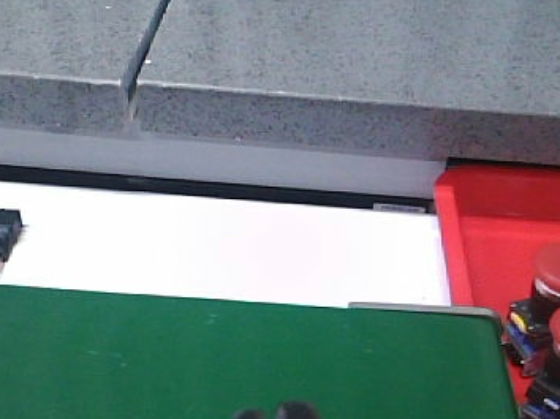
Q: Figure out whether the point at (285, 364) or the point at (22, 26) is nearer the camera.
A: the point at (285, 364)
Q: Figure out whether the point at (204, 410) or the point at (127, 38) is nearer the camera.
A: the point at (204, 410)
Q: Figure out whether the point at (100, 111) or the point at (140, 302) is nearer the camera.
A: the point at (140, 302)
